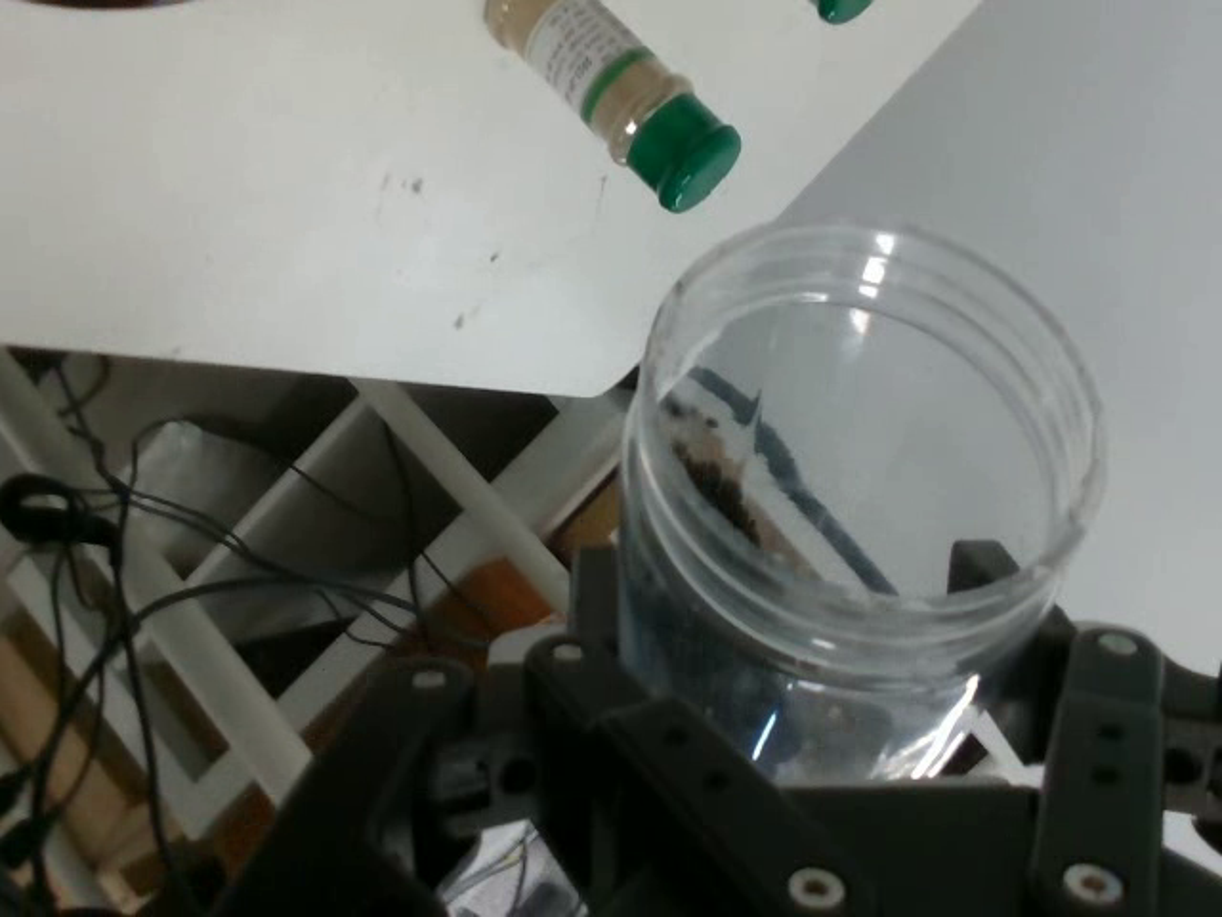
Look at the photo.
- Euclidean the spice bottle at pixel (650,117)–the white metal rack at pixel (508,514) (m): 0.846
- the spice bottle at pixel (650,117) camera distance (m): 0.394
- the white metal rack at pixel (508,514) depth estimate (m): 1.213
